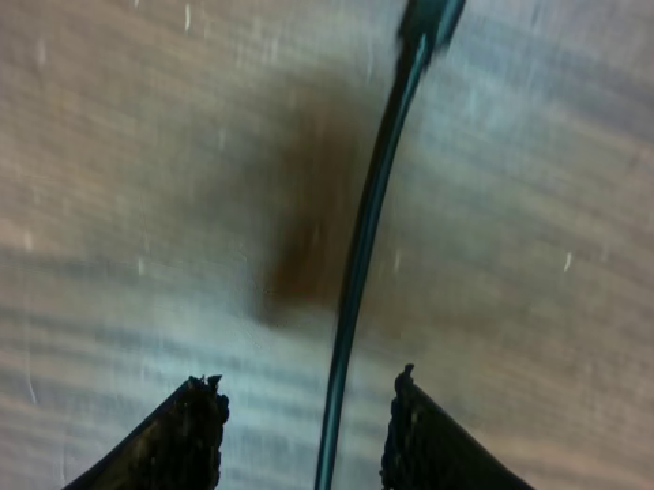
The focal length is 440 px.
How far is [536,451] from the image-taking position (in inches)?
4.96

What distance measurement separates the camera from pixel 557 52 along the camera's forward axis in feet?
0.344

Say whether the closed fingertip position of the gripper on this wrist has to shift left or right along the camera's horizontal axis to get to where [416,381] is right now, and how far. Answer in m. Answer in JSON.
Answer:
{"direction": "right", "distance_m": 0.028}

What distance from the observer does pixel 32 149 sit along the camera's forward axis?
11.3cm

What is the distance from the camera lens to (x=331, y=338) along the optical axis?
12.1cm

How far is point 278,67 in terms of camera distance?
10.7 cm

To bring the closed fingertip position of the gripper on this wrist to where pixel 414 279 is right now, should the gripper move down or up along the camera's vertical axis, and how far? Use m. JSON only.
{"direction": "up", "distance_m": 0.025}

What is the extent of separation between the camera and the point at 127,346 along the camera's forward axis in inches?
4.87

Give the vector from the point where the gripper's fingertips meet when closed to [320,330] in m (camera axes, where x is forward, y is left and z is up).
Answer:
(0.026, -0.002, 0.011)

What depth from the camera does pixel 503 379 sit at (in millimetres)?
122

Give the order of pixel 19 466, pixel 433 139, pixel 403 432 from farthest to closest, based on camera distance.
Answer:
pixel 19 466 → pixel 433 139 → pixel 403 432

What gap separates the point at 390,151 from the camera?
0.110 meters

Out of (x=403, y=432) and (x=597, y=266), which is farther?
(x=597, y=266)

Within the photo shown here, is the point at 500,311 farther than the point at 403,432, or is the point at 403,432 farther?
the point at 500,311

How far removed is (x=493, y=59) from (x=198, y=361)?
0.359 ft

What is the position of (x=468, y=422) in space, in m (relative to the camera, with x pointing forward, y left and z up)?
(0.125, -0.039, -0.050)

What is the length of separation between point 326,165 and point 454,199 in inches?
1.31

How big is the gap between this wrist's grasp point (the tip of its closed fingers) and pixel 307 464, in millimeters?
46

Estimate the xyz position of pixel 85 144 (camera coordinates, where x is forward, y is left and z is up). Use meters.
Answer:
(0.113, 0.063, 0.026)

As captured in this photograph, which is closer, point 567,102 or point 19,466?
point 567,102

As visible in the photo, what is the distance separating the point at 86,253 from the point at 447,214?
0.319 feet

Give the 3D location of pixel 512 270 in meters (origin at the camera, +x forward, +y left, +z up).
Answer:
(0.116, -0.048, -0.006)

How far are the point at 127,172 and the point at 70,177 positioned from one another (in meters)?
0.016

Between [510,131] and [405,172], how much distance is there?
27 mm

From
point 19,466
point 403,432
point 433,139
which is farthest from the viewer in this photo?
point 19,466

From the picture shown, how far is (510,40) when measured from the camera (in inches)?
4.11

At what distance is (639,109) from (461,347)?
7.2cm
